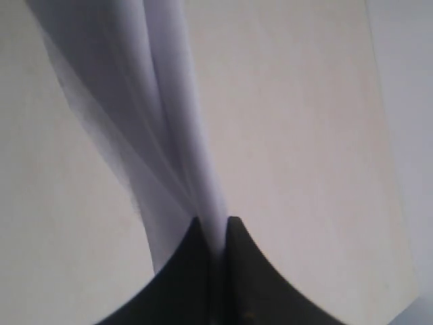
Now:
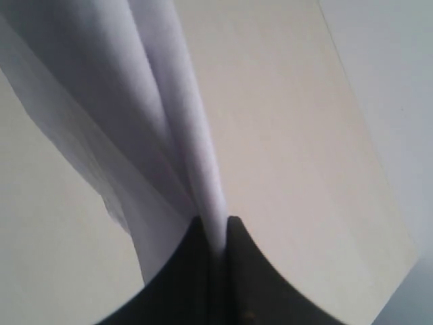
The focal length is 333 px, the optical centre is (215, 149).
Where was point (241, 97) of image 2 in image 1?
[249, 96]
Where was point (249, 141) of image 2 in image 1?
[249, 146]
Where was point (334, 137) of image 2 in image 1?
[349, 155]
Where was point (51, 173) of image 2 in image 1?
[17, 150]
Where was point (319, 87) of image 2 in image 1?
[342, 97]
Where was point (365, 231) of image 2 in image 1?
[364, 262]
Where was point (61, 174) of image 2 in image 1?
[28, 153]
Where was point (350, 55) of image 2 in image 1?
[383, 65]
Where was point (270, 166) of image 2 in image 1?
[269, 177]
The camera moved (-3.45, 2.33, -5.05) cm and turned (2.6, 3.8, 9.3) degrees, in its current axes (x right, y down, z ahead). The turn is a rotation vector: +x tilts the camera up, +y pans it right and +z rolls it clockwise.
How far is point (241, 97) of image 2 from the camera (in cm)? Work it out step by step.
Match in image 1: (249, 96)
Lens distortion: small
With the camera's turn undone = (249, 96) rotated by (-2.6, -3.8, -9.3) degrees = (219, 109)
Disparity in x = 219 - 241 = -22 px
Pixels from centre = 219 - 215 = 4 px
Depth = (focal length · move right - pixels from centre · move ahead) / disparity = (333 · (-3.45) - 4 · (-5.05)) / (-22) = (-1148.85 - (-20.2)) / (-22) = -1128.65 / (-22) = 51.3 cm
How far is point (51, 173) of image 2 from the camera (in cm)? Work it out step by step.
Match in image 1: (17, 150)
Lens distortion: small
With the camera's turn undone = (17, 150) rotated by (-2.6, -3.8, -9.3) degrees = (-11, 201)
Disparity in x = -11 - 51 = -62 px
Pixels from centre = -11 - 215 = -226 px
Depth = (focal length · move right - pixels from centre · move ahead) / disparity = (333 · (-3.45) - (-226) · (-5.05)) / (-62) = (-1148.85 - 1141.3) / (-62) = -2290.15 / (-62) = 36.9 cm
